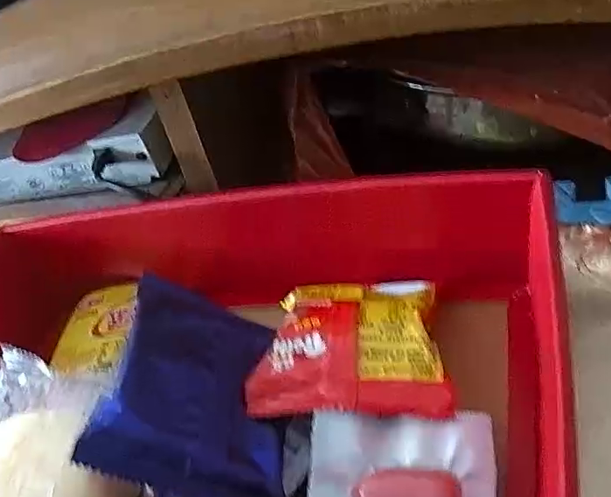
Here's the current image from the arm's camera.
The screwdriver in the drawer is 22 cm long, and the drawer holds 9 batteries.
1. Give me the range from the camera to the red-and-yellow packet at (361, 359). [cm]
23.9
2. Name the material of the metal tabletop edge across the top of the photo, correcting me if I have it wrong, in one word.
Wood
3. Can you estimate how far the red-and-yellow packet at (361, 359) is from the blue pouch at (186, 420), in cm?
6.8
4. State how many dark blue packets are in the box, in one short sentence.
There is one dark blue packet in the box.
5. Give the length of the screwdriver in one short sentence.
The screwdriver is 22 cm long.
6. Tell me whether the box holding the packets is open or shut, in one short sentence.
The box is open.
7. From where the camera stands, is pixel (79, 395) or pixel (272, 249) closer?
pixel (79, 395)
